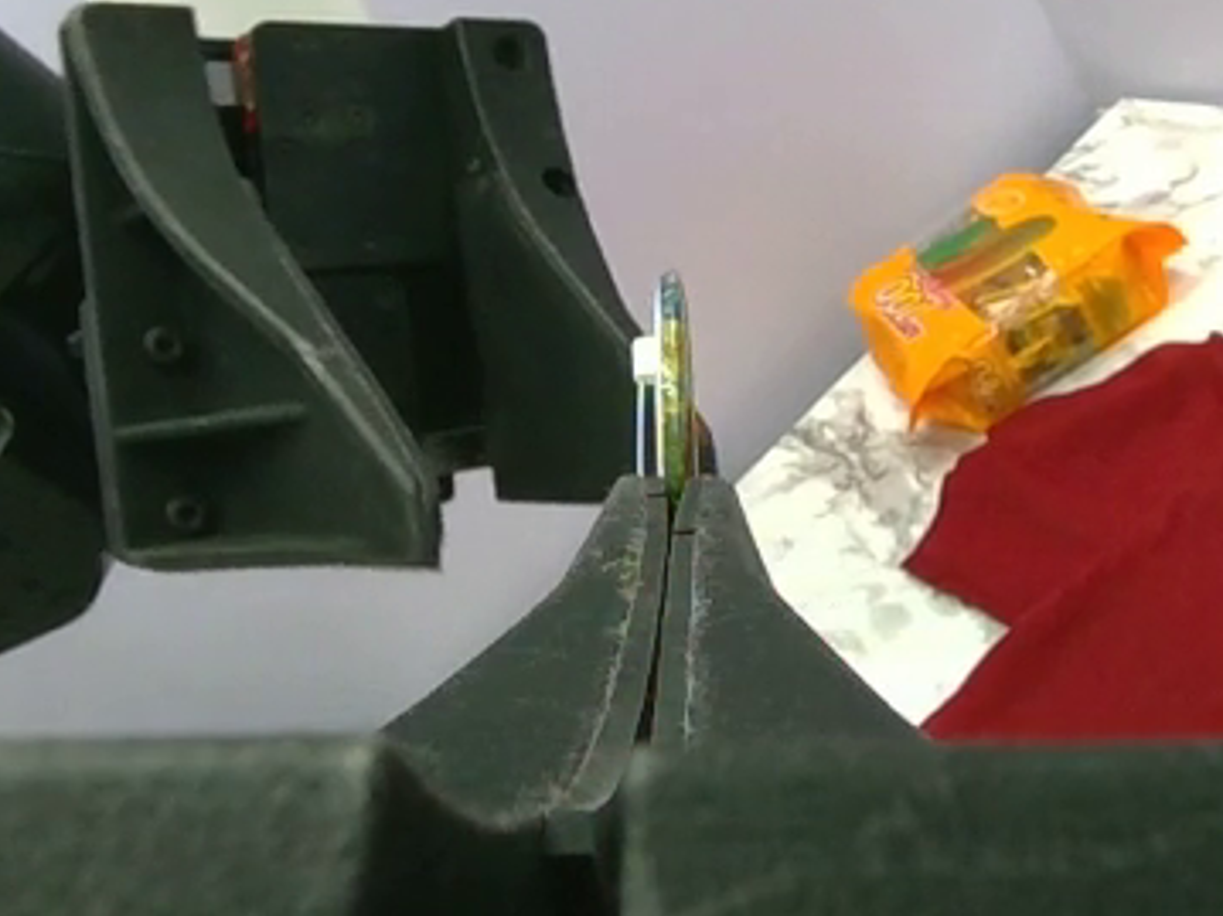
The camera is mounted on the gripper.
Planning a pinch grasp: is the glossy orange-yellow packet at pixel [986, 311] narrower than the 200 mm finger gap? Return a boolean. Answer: true
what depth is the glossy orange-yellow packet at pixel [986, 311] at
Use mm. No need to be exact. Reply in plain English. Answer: Seen from the camera, the glossy orange-yellow packet at pixel [986, 311] lies at a depth of 775 mm.
